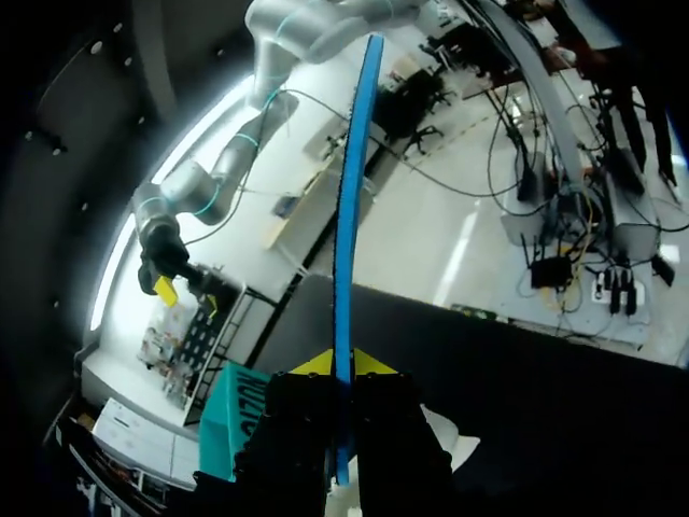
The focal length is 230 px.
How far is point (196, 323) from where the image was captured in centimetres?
221.4

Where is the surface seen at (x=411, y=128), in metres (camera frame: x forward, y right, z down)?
(2.340, 0.806, -1.669)

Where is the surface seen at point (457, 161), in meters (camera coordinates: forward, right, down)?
(1.844, 1.073, -1.005)

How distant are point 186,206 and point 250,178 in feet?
8.873

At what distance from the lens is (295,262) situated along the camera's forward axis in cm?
290.1

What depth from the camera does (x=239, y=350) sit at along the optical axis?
2.863m

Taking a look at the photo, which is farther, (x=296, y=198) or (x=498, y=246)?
(x=296, y=198)

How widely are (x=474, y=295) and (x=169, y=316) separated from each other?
3120 millimetres

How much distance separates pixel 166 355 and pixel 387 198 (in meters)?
3.691

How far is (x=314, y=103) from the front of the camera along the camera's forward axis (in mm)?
2984

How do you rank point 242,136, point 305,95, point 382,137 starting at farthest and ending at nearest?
point 382,137 > point 305,95 > point 242,136

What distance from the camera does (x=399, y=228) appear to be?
2.024 m

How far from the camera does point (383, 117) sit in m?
2.174

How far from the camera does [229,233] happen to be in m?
2.661

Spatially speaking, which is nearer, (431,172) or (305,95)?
(431,172)

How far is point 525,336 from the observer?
0.652 feet

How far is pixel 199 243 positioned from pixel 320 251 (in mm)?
1702

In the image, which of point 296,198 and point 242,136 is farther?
point 296,198

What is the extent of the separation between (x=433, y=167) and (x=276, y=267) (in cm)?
232.3

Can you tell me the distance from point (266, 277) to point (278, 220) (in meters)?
0.785

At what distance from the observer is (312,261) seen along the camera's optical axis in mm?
3263

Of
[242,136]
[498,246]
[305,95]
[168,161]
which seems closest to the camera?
[242,136]

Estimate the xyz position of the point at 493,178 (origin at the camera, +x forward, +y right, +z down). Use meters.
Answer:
(1.352, 1.107, -0.651)
